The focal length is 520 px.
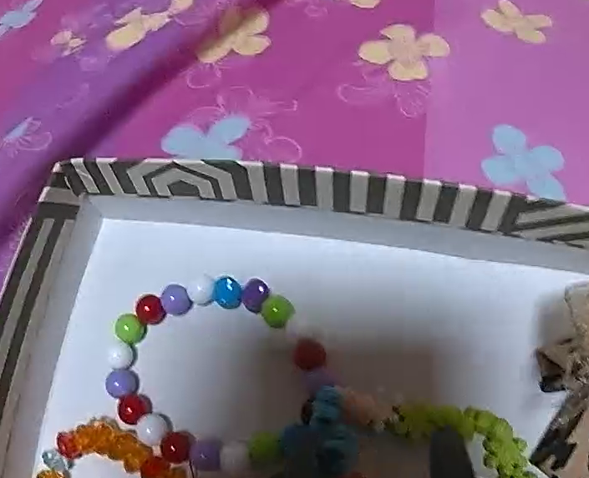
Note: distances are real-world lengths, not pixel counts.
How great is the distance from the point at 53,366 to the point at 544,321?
0.17 metres

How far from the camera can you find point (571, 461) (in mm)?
125

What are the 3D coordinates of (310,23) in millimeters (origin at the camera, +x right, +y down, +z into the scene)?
(5, -109, 243)

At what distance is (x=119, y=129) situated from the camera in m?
0.21

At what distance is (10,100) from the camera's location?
242 mm

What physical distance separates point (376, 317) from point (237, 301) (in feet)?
0.15

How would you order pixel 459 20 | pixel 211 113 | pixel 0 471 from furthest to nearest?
pixel 459 20 > pixel 211 113 > pixel 0 471

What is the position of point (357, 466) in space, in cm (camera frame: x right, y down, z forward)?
(1.7, 6.6, 13.7)

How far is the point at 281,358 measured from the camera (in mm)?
156

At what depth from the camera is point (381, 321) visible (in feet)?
0.52

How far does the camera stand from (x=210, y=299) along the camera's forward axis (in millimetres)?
166

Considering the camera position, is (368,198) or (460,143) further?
(460,143)

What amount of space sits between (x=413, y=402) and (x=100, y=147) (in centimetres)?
16.2

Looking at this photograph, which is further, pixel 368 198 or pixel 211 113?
pixel 211 113

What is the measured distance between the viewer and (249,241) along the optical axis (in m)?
0.18

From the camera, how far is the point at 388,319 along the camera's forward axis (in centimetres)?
15.8

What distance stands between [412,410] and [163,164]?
105 mm

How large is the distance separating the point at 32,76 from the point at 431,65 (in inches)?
8.25

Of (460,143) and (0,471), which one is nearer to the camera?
(0,471)

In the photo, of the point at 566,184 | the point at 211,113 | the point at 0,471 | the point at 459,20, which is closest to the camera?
the point at 0,471

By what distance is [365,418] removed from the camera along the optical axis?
14.1 cm

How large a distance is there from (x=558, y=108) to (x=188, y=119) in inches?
6.44

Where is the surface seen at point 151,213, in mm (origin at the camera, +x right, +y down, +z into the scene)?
(-51, -10, 180)
